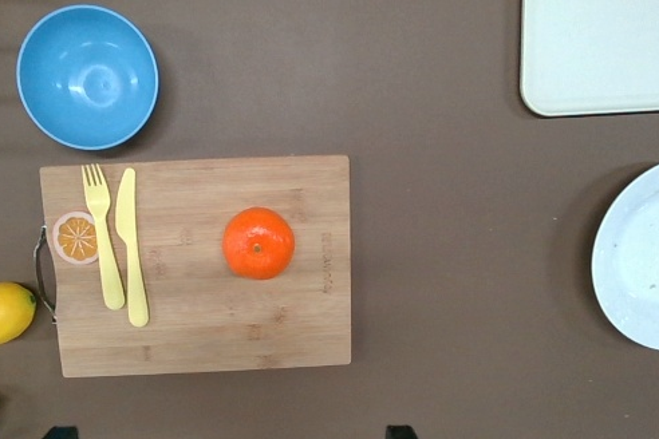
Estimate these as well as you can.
Suppose the planner flips the frame vertically. Which side, left or right, holds the cutting board near (216, 321)?
Answer:
left
Sweeping sideways from the photo's centre, which direction gets you to the cutting board near (216, 321) before you hit the edge, left or right?
Answer:
left
